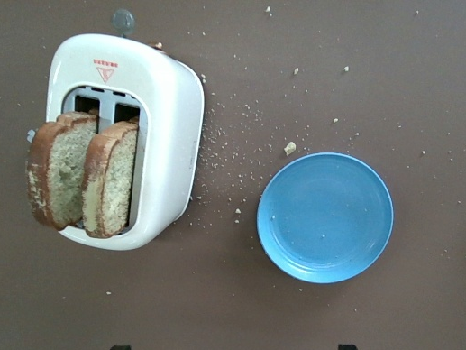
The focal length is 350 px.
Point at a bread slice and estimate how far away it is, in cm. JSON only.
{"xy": [55, 160], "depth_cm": 30.2}
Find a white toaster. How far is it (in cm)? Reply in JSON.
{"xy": [125, 78], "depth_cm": 33.7}
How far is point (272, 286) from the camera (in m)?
0.566
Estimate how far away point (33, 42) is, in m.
0.481
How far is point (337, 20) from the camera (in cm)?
45.9
